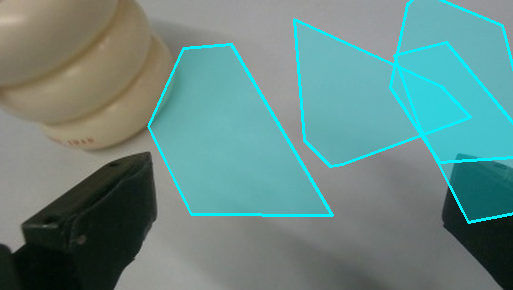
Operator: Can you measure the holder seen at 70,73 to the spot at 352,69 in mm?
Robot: 163 millimeters.
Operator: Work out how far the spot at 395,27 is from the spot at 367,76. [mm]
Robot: 48 millimeters.
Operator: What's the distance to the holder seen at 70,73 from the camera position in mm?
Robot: 155 millimeters.
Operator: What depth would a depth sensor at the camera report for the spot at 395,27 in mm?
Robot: 200 millimeters.
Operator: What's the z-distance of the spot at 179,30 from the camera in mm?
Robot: 261 millimeters.
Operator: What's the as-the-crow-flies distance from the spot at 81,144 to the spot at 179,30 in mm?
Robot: 130 millimeters.
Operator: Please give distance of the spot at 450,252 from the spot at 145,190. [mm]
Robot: 128 millimeters.
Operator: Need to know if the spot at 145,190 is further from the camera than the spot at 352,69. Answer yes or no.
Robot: No.
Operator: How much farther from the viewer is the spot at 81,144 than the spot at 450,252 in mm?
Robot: 66 millimeters.
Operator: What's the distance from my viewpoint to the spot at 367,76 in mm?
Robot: 185 millimeters.
